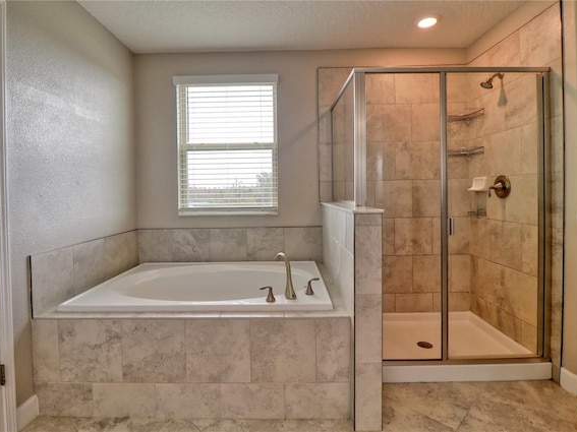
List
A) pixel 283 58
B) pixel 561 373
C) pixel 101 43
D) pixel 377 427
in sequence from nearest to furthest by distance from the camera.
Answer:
pixel 377 427
pixel 561 373
pixel 101 43
pixel 283 58

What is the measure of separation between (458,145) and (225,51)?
2.00m

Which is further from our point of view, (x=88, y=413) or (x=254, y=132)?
(x=254, y=132)

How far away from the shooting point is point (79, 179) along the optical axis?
1925mm

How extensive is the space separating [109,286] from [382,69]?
2217mm

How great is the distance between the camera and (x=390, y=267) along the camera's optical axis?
259cm

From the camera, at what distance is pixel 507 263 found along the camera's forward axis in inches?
87.0

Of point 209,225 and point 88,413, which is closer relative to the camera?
point 88,413

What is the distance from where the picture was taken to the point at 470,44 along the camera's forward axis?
258 centimetres

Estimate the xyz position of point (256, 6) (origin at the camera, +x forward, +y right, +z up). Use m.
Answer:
(1.99, -0.21, 1.36)

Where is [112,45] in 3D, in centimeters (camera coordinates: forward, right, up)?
(229, -133, 129)

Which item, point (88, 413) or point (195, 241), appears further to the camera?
point (195, 241)

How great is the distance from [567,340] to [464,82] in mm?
1701

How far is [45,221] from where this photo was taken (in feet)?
5.38

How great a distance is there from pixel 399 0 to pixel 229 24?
3.77 feet

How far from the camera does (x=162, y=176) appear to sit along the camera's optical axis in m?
2.67

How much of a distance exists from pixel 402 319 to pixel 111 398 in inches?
83.5

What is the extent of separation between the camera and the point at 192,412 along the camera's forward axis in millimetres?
1541

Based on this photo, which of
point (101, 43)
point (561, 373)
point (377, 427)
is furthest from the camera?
point (101, 43)

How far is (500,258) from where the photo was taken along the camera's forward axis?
2.28 metres

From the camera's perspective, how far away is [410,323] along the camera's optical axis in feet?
8.45

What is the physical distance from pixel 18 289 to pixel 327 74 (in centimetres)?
253

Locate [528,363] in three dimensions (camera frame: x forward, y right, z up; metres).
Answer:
(1.91, 1.45, -0.89)
